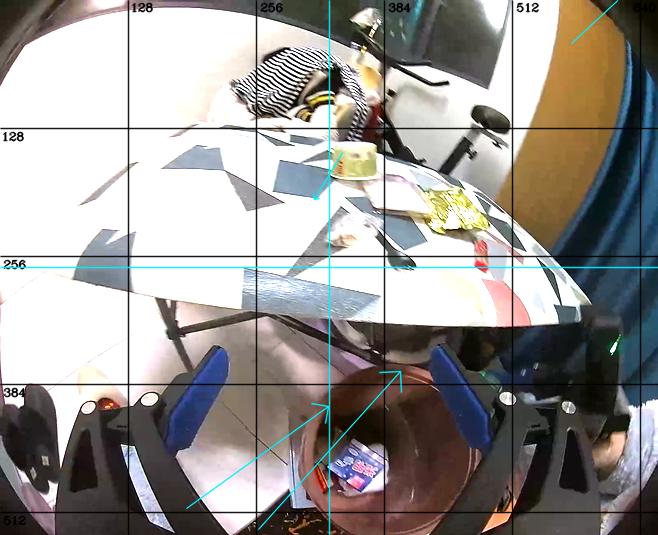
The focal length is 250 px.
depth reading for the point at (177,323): 0.396 m.
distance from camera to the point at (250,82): 0.756 m.
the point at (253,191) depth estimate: 0.305 m.
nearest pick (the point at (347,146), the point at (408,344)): The point at (347,146).
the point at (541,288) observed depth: 0.318 m.
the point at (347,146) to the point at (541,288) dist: 0.406 m.
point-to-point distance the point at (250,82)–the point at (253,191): 0.815 m.
